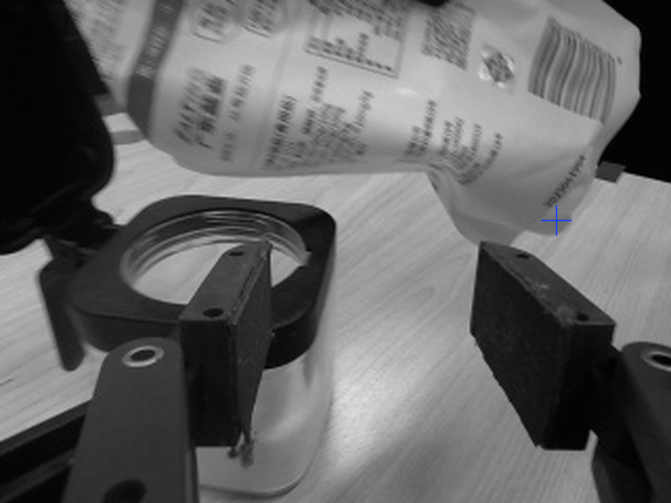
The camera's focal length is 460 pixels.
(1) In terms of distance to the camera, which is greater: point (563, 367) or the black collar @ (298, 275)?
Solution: the black collar @ (298, 275)
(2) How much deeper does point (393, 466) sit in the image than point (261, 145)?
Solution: 0.049 m
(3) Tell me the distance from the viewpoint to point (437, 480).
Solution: 0.170 m
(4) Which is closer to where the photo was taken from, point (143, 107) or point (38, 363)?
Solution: point (143, 107)
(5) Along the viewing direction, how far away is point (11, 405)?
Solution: 0.191 m
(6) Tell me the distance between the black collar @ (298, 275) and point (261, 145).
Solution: 0.040 m
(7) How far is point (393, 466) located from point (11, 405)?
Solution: 0.162 m
